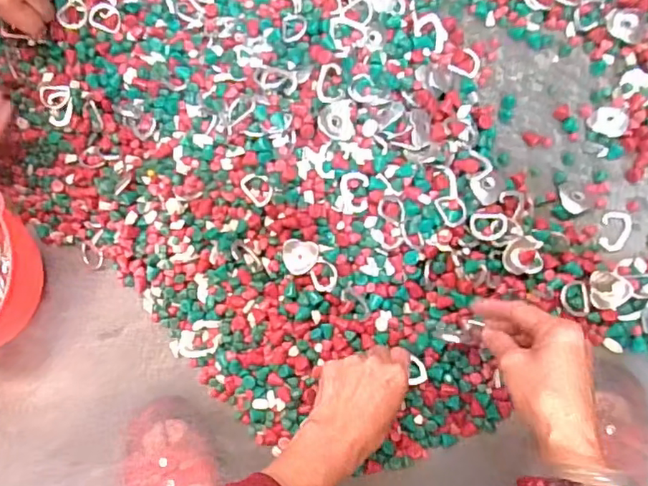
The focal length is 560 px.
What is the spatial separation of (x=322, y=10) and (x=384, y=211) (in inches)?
8.40

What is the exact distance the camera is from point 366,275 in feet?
1.849

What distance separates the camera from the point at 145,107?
582 mm

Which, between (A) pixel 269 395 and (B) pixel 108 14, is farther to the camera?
(B) pixel 108 14

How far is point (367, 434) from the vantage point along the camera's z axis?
44.3cm

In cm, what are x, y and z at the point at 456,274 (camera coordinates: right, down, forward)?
(12.6, 3.2, 56.1)

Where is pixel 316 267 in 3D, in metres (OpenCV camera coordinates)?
(-0.011, 0.025, 0.561)

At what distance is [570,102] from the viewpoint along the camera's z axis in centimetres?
60.6

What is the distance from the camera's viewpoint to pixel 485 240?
55.7 centimetres

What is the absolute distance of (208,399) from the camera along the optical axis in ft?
1.833

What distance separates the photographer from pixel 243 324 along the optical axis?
1.840 ft

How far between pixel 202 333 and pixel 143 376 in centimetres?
7.8

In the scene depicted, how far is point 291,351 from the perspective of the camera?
0.553 metres

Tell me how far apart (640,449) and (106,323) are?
0.525 meters

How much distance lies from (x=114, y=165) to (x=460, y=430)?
444 mm

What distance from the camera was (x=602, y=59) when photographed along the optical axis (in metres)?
0.607

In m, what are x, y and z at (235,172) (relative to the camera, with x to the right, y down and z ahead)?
(-0.092, -0.070, 0.558)

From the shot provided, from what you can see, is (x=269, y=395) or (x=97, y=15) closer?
(x=269, y=395)

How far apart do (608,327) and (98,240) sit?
51.7 cm

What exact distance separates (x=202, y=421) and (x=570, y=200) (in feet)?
1.403
